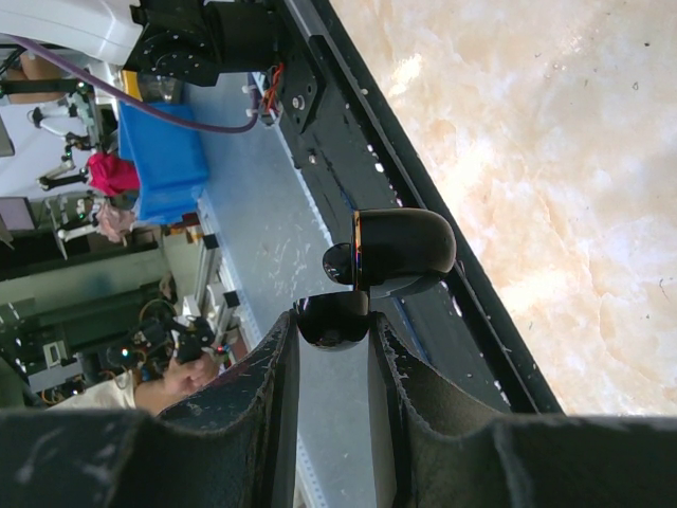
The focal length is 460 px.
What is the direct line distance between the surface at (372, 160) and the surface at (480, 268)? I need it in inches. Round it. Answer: 5 in.
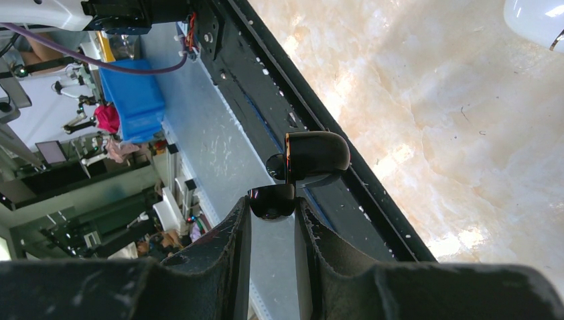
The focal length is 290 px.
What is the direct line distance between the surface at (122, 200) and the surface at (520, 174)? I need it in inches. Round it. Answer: 223 in.
